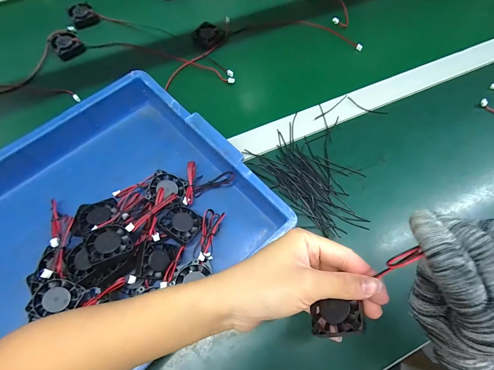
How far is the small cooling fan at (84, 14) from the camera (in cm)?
44.2
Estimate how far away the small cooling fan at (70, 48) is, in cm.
42.0
